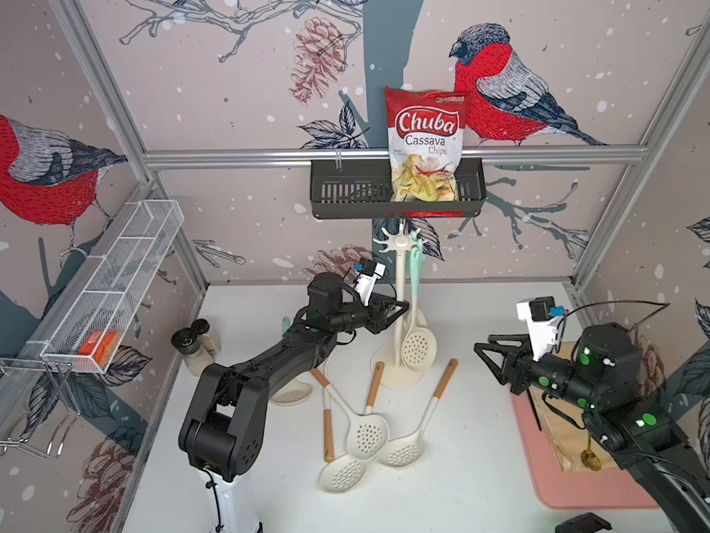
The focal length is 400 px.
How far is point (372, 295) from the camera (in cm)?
79.6
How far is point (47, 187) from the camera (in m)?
0.710
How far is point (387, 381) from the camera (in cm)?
99.9
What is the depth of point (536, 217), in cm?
114.5
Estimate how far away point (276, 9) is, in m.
0.759
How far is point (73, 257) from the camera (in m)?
0.770
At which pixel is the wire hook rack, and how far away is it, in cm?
(7, 403), 57.3 cm
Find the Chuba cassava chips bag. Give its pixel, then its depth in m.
(427, 129), 0.830 m
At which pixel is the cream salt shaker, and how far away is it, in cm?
(210, 345), 102.7 cm
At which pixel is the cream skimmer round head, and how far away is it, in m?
(347, 473), 0.848 m
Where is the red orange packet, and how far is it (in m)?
(101, 345), 0.668 m
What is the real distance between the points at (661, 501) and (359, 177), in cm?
81.9
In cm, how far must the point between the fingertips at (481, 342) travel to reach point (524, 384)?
10.5
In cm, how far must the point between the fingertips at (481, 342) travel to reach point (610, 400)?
21.6
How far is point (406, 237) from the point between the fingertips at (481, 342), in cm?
23.9
